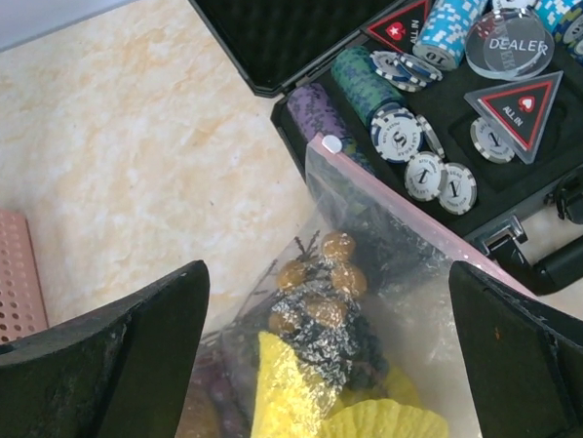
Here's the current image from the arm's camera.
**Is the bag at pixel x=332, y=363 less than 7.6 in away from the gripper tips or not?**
yep

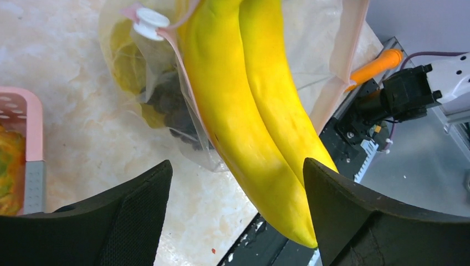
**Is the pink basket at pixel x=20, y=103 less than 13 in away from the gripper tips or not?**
yep

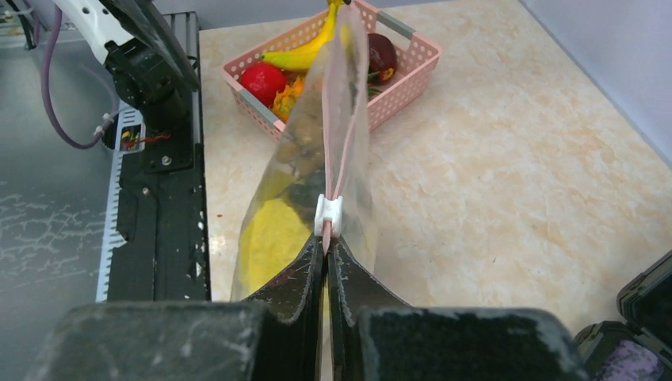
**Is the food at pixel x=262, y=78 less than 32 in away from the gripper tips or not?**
yep

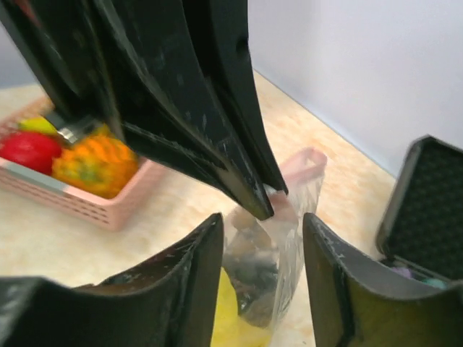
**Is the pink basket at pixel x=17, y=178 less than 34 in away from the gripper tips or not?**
yep

